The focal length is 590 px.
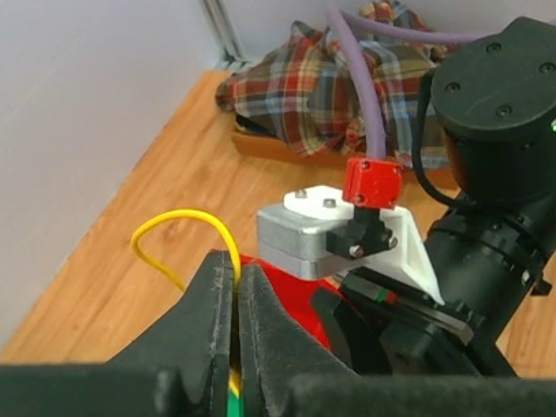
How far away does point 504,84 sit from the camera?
256mm

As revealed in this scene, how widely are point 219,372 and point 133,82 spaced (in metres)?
0.947

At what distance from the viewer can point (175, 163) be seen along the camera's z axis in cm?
98.3

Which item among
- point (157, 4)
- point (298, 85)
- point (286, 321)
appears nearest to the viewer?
point (286, 321)

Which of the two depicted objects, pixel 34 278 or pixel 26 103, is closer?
pixel 26 103

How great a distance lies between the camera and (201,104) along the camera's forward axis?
1063 mm

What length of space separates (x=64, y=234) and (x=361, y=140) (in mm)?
474

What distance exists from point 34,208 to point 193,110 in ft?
1.135

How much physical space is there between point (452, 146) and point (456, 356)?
0.092 metres

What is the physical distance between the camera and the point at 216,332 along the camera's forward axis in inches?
3.76

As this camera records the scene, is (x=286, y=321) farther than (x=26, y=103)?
No

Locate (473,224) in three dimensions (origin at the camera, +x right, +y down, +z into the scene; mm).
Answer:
(96, 8, 299)

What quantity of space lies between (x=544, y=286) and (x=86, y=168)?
0.732 m

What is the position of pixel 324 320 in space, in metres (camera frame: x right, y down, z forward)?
(0.022, 0.055, 0.295)

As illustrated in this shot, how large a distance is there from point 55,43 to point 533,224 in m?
0.729

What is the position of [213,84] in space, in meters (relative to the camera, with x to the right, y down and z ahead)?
(-0.122, -0.232, 1.095)

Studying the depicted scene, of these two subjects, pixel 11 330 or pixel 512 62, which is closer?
pixel 512 62

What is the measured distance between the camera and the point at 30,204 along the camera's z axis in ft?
2.733

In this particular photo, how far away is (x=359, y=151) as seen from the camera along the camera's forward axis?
0.811 metres

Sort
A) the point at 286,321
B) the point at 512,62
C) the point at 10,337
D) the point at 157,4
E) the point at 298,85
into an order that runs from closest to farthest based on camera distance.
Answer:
the point at 286,321
the point at 512,62
the point at 298,85
the point at 10,337
the point at 157,4

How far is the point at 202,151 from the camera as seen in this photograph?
981 mm

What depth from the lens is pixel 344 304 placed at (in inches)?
11.38

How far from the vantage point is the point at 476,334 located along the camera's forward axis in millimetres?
267
